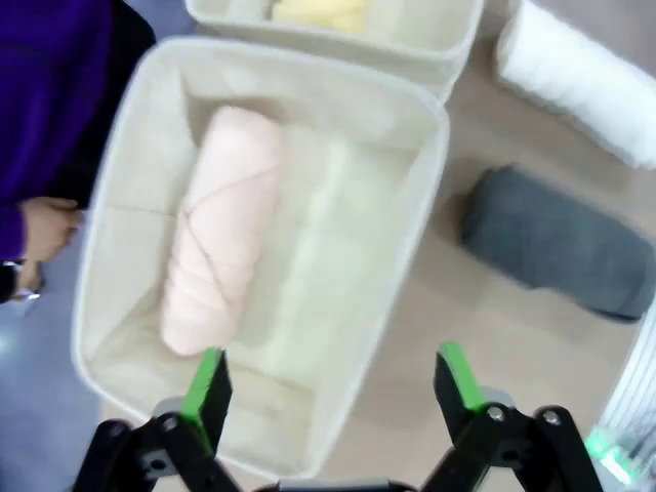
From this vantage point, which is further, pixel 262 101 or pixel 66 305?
pixel 66 305

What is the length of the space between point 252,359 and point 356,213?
18.3 centimetres

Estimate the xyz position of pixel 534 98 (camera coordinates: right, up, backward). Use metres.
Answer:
(0.201, 0.148, -0.300)

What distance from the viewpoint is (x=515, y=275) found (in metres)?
0.291

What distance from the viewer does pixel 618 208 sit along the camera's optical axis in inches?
12.26

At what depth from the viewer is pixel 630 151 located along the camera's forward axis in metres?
0.259

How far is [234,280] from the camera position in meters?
0.316

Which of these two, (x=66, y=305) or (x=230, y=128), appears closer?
(x=230, y=128)

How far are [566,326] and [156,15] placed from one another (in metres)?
1.696

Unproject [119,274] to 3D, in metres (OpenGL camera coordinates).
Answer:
(-0.178, -0.019, -0.284)

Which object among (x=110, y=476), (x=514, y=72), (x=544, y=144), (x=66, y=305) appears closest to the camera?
(x=110, y=476)

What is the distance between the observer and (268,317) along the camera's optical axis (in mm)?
366

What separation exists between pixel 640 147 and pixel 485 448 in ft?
1.125

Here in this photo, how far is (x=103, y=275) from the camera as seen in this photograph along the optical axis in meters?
0.267

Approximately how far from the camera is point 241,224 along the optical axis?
1.001 feet

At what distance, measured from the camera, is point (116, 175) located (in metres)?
0.249

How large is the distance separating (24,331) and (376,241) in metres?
1.860

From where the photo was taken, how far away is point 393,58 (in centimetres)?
23.1

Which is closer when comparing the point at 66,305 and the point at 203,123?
the point at 203,123

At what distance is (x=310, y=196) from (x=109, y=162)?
0.185 m

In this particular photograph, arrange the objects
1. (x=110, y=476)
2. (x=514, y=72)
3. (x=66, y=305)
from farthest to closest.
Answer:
(x=66, y=305)
(x=514, y=72)
(x=110, y=476)

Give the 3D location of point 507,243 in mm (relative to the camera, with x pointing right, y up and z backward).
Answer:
(146, 7, -276)

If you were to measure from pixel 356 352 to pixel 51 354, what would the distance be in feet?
5.629
